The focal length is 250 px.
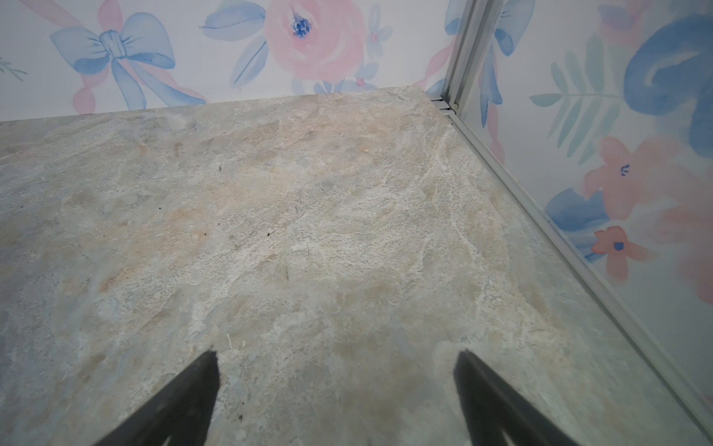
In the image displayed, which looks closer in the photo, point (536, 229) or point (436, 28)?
point (536, 229)

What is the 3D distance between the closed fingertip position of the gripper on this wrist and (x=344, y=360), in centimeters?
8.4

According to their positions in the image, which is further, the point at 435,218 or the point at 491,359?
the point at 435,218

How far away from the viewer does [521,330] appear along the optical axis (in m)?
0.180

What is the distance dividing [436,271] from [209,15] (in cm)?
40.7

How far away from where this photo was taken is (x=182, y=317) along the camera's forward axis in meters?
0.188

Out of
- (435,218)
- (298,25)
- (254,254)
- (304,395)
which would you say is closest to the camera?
(304,395)

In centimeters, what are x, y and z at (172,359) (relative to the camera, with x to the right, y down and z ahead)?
(-11.3, 8.8, 17.0)

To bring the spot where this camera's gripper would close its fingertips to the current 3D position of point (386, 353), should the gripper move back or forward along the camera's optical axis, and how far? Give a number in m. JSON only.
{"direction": "forward", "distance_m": 0.078}

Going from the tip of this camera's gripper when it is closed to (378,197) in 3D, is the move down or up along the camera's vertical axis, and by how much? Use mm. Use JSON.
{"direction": "up", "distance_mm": 75}

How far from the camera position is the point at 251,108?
1.241ft

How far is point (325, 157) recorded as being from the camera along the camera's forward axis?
1.000 feet

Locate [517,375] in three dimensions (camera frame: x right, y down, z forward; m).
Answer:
(0.117, 0.094, 0.164)

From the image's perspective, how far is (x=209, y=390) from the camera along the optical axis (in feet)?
0.281

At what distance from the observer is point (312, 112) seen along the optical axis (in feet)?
1.217

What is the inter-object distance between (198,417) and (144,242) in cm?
20.4

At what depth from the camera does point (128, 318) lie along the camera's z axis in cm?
18.7

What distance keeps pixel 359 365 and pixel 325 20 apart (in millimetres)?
404

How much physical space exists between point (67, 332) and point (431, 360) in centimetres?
26.1

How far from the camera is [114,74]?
1.168ft

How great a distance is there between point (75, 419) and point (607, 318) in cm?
36.4

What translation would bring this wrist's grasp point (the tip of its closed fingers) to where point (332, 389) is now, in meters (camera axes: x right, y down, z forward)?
(-0.003, 0.050, 0.065)

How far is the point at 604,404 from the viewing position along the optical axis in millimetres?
154

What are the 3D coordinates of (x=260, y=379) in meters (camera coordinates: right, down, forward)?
(-0.051, 0.096, 0.163)

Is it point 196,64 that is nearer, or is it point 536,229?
point 536,229

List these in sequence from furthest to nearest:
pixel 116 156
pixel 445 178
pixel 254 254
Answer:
pixel 116 156 → pixel 445 178 → pixel 254 254

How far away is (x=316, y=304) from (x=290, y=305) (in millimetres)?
20
